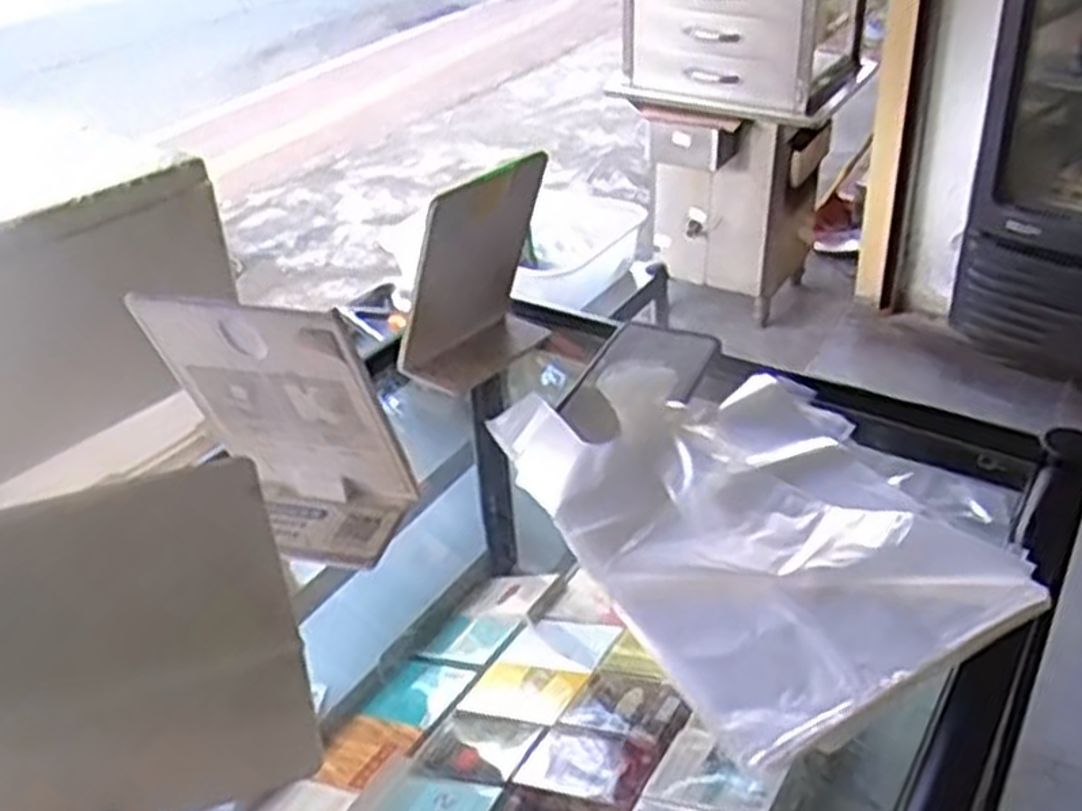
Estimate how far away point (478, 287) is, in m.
0.710
